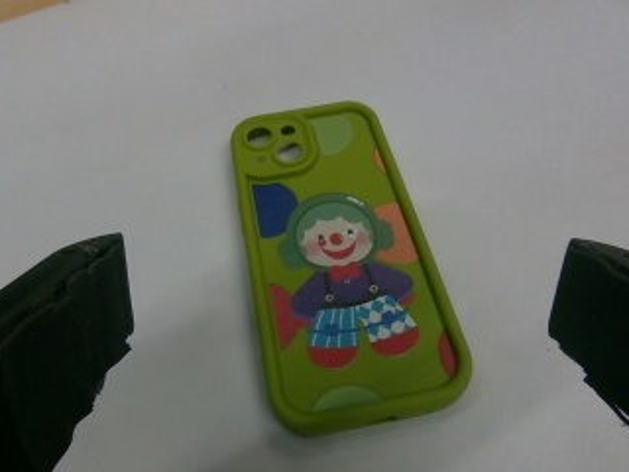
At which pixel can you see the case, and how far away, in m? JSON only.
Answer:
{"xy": [346, 266], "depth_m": 0.178}

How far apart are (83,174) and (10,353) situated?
187 millimetres

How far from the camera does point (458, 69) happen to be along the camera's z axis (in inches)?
9.87

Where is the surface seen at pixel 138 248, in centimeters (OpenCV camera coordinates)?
(-8.2, 0.6, 19.6)

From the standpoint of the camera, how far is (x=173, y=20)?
28.1 centimetres

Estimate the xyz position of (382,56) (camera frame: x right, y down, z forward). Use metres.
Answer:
(0.041, -0.108, 0.258)

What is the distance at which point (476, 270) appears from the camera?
0.618ft

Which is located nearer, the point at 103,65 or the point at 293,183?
the point at 293,183

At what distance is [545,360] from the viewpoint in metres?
0.169

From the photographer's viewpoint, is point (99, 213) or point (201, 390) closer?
point (201, 390)

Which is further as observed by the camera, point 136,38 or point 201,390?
point 136,38

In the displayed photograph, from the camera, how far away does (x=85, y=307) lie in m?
0.071

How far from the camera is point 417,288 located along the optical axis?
0.565ft

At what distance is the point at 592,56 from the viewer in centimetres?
25.4

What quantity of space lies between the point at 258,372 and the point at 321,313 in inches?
1.35

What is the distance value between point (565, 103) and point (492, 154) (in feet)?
0.189

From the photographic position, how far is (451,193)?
0.208 m

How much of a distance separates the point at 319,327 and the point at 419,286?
1.72 inches
